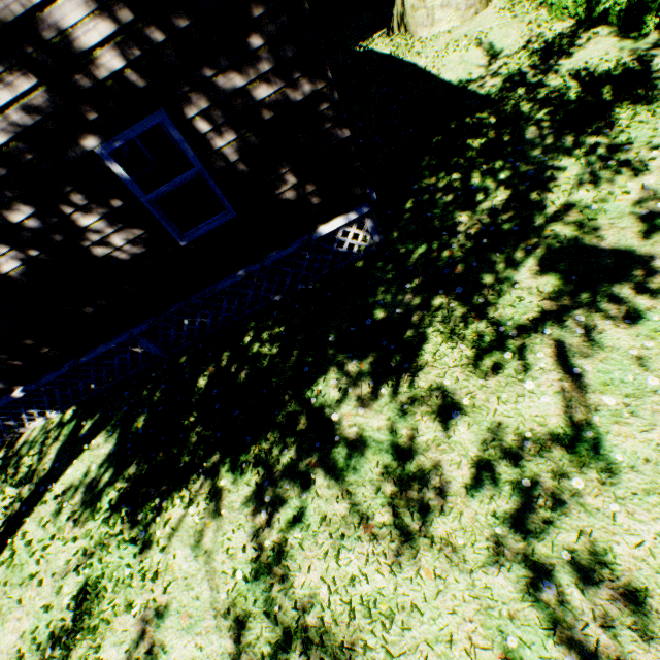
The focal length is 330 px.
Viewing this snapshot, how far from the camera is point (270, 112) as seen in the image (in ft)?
14.5

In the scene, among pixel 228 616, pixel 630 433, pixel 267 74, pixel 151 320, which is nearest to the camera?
pixel 630 433

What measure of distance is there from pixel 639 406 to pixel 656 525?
1.12 meters

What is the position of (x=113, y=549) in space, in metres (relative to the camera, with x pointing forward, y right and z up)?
(4.80, -3.14, -3.19)

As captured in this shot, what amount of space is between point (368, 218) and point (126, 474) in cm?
606

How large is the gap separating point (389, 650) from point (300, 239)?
17.7ft

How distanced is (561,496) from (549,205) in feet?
14.9

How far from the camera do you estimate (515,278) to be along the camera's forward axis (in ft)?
16.1

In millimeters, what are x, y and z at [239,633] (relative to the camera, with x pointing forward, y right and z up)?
(3564, -975, -3280)

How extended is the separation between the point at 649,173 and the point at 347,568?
7.05 m

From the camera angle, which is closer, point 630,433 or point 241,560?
point 630,433

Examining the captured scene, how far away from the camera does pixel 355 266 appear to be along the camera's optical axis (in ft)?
20.9

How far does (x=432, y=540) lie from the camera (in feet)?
11.2

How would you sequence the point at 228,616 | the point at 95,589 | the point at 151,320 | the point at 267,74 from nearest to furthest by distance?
the point at 228,616 → the point at 267,74 → the point at 95,589 → the point at 151,320

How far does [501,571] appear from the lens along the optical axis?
308 centimetres

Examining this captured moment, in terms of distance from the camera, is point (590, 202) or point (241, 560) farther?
point (590, 202)

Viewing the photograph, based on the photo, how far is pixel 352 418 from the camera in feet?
15.0

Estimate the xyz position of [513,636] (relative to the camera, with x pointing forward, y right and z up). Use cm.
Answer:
(282, 156, -262)

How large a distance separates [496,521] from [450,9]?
14656 millimetres

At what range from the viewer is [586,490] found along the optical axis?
10.5ft

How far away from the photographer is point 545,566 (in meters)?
2.99

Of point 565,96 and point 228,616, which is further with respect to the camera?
point 565,96

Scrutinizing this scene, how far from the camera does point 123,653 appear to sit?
3.92 metres
